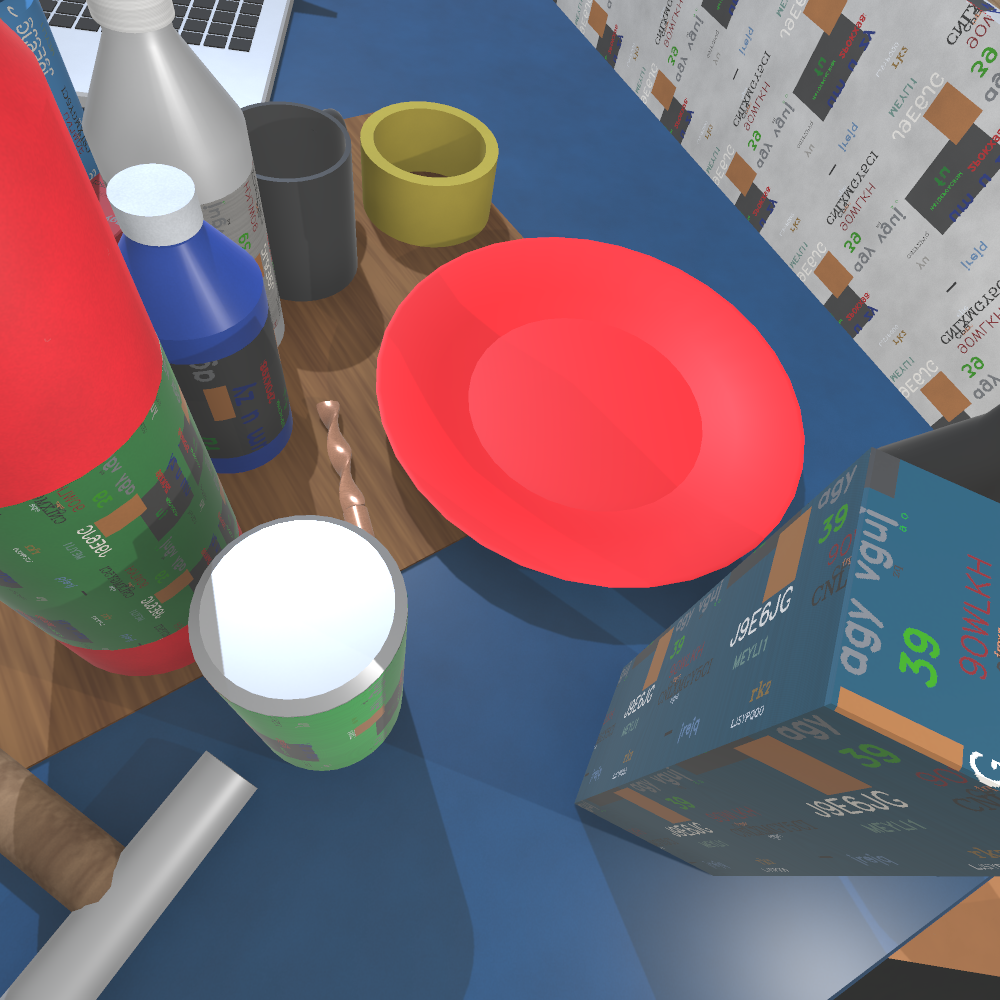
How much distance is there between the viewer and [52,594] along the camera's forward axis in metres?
0.21

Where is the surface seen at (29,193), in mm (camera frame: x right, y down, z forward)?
(-90, -59, 126)

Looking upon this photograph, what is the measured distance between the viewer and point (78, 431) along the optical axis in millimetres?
165

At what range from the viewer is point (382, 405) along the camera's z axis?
36.0 cm

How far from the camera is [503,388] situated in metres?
0.41

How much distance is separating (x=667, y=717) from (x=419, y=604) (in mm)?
151

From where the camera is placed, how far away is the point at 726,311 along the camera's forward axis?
0.44 metres

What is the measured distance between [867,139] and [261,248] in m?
0.54

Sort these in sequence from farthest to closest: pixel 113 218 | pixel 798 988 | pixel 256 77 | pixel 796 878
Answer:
pixel 256 77
pixel 113 218
pixel 796 878
pixel 798 988

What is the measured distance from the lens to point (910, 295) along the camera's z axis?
1.933ft

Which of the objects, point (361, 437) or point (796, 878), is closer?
point (796, 878)

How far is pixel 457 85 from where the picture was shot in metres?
0.57

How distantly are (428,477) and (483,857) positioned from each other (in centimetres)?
18.0

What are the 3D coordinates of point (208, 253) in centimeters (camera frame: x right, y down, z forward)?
(-11.5, -9.8, 26.1)

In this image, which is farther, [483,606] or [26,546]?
[483,606]

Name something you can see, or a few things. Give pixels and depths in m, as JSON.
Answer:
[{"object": "box", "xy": [825, 695], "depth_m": 0.128}, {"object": "bottle", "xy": [205, 315], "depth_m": 0.266}]

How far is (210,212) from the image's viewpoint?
301 mm

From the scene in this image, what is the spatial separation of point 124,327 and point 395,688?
0.15m
